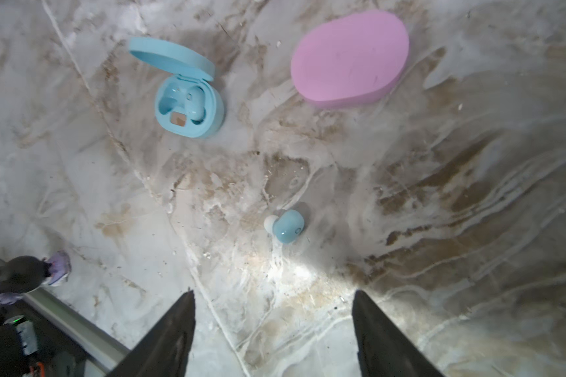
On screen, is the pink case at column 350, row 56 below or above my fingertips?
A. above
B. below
A
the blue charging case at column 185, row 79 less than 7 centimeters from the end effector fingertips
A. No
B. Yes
A
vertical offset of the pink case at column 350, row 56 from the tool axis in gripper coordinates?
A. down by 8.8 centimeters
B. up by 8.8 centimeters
B
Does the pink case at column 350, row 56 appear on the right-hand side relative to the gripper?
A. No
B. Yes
B
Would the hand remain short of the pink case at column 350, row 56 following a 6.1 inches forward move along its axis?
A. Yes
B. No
B
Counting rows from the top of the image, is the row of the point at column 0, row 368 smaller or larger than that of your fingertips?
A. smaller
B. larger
B
